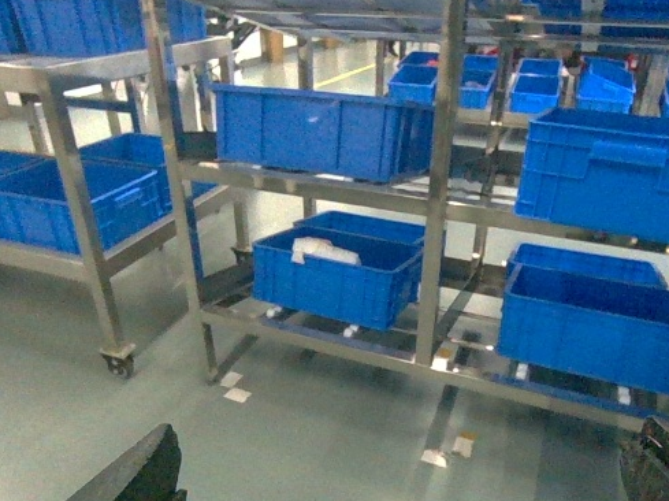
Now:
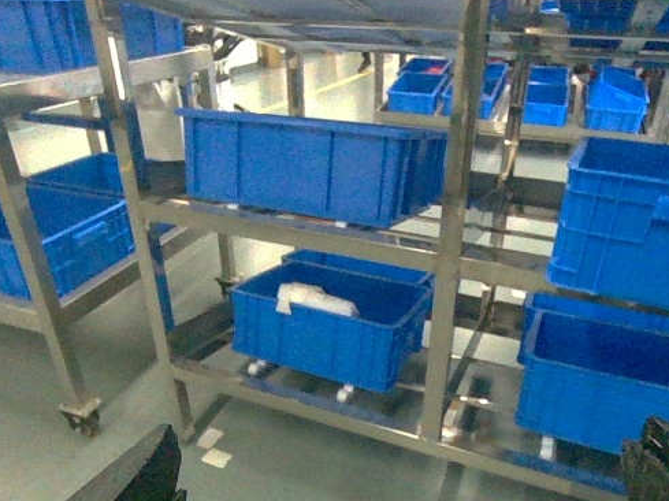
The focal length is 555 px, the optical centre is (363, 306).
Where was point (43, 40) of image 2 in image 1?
[90, 28]
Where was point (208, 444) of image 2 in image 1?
[230, 384]
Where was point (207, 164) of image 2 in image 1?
[235, 132]
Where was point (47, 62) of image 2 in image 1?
[93, 47]
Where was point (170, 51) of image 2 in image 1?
[195, 39]
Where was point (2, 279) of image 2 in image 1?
[53, 236]
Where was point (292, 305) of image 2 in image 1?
[305, 256]
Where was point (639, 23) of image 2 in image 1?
[589, 11]
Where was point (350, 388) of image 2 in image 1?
[355, 327]
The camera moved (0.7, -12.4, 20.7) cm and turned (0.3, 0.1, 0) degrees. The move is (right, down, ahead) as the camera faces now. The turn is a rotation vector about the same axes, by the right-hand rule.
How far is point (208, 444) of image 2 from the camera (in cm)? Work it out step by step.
Match in image 1: (230, 384)
Lens distortion: small
With the camera's turn undone = (230, 384) rotated by (-0.3, -0.1, 0) degrees = (229, 387)
Shift in y = 387 - 444 = -57 px
Pixels from centre = 387 - 306 = 81 px
Depth = (focal length · move down - pixels from centre · move ahead) / shift = (555 · (-12.4) - 81 · 20.7) / (-57) = (-6882 - 1676.7) / (-57) = -8558.7 / (-57) = 150.2 cm
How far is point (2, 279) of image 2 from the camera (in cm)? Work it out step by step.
Match in image 1: (53, 236)
Lens distortion: small
With the camera's turn undone = (53, 236) rotated by (-0.3, -0.1, 0) degrees = (52, 239)
Shift in x = 52 - 2 = 50 px
Pixels from centre = 52 - 363 = -311 px
Depth = (focal length · move right - pixels from centre · move ahead) / shift = (555 · 0.7 - (-311) · 20.7) / 50 = (388.5 - (-6437.7)) / 50 = 6826.2 / 50 = 136.5 cm
